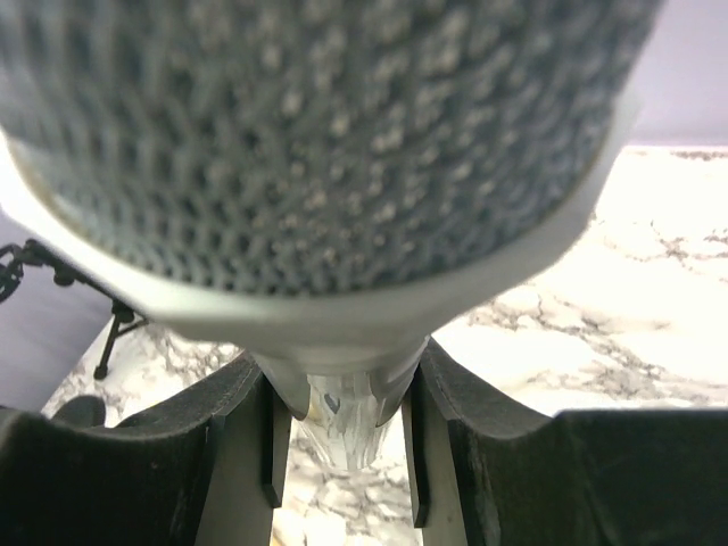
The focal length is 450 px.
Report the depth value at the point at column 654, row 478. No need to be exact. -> The camera is 3 centimetres from the point at column 654, row 478.
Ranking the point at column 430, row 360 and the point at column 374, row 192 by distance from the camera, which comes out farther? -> It's the point at column 430, row 360.
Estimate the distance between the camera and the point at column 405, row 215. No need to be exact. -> It's about 5 centimetres away.
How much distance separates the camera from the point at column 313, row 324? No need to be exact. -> Roughly 6 centimetres.
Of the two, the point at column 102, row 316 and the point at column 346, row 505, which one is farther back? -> I think the point at column 102, row 316.
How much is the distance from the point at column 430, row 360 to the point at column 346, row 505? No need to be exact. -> The distance is about 32 centimetres.
